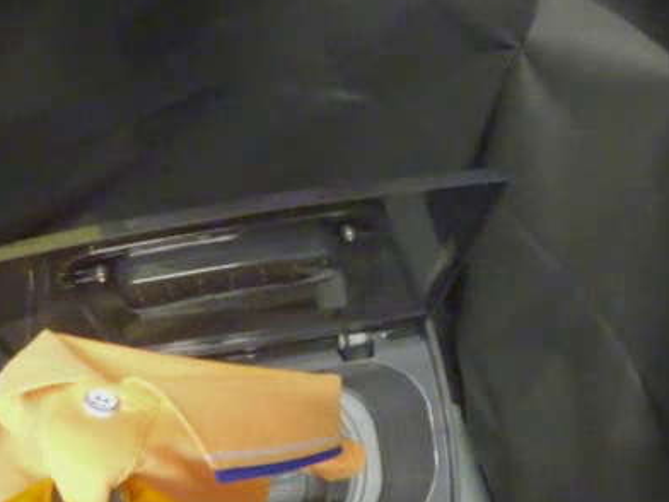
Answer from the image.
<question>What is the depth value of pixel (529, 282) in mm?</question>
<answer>805 mm.</answer>
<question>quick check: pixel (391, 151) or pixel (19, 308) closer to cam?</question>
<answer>Pixel (19, 308).</answer>
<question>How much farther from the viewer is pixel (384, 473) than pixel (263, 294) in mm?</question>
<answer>99 mm.</answer>
